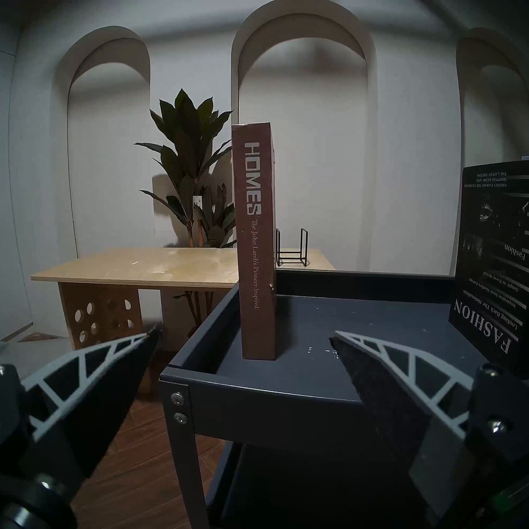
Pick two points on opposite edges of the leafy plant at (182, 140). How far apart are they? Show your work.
Actual span ~ 69.0 cm
Opposite edges: (181, 90), (186, 229)
Span in the image = sqrt((186 - 181)**2 + (229 - 90)**2) = 139 px
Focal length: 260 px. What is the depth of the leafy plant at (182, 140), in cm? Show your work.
Depth = focal length * actual span / span in the image = 260 * 69.0 / 139 = 129.1 cm
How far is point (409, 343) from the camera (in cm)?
34.4
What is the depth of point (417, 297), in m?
0.473
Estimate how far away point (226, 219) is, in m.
1.485
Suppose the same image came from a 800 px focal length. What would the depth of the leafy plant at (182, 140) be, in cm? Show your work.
Depth = focal length * actual span / span in the image = 800 * 69.0 / 139 = 397.1 cm
